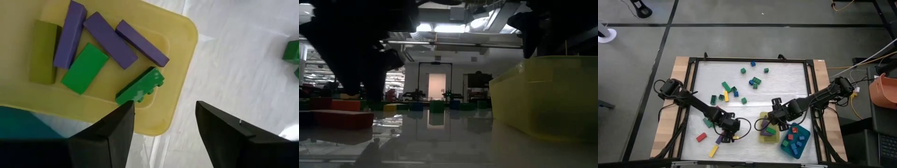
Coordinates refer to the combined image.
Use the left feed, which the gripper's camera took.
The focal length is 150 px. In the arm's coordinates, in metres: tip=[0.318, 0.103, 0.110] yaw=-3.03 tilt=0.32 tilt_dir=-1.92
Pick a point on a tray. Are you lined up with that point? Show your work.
Tray: pixel (177, 32)
Where the gripper would land: (149, 94)
Gap right in the picture ~ 0.047 m
Gap up in the picture ~ 0.085 m
Picture right, in the arm's axes = (cos(yaw), sin(yaw)) = (cos(-3.03), sin(-3.03)) = (-0.994, -0.111)
Picture up, in the arm's axes = (-sin(yaw), cos(yaw)) = (0.111, -0.994)
Move = gap right * picture right + gap up * picture up = 0.047 * (-0.994, -0.111) + 0.085 * (0.111, -0.994) = (-0.037, -0.090) m
Goal = tip + move = (0.318, 0.103) + (-0.037, -0.090) = (0.281, 0.013) m
Distance to move = sqrt((-0.037)**2 + (-0.090)**2) = 0.097 m
Lined up (within 0.02 m)? 0.097 >= 0.02, so no
